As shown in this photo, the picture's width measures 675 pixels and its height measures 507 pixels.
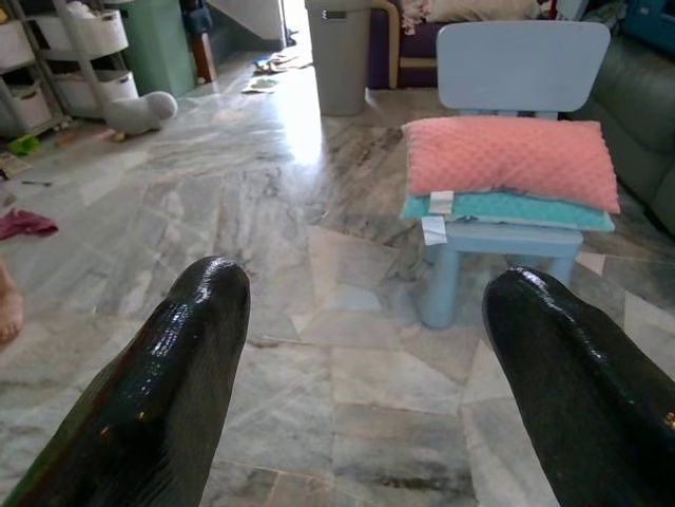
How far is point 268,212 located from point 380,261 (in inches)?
18.84

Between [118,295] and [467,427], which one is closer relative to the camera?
[467,427]

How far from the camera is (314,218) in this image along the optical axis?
1.500 meters

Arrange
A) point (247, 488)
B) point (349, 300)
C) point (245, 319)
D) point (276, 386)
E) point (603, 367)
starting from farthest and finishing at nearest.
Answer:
point (349, 300)
point (276, 386)
point (247, 488)
point (245, 319)
point (603, 367)

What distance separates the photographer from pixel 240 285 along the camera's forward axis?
99 millimetres

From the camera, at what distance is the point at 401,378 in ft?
3.229

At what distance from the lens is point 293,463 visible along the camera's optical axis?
0.848 m

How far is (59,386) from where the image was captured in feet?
3.317

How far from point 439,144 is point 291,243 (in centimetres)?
63.9

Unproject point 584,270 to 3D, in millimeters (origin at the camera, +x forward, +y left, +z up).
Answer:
(1238, -698, -57)

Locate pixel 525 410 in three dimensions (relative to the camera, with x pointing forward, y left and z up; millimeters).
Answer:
(85, -36, -32)

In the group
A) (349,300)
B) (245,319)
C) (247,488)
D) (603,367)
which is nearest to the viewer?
(603,367)

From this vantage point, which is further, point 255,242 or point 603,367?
point 255,242

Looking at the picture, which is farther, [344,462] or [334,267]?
[334,267]

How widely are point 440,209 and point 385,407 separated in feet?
1.449

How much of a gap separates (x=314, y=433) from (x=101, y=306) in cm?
74.0

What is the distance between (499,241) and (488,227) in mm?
38

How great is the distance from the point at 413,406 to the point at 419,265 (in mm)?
467

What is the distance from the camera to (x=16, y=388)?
1.015 m

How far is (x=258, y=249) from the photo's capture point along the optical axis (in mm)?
1380

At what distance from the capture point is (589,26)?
927mm

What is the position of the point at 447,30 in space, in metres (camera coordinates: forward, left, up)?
(0.969, -0.236, 0.499)

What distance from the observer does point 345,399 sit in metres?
0.949
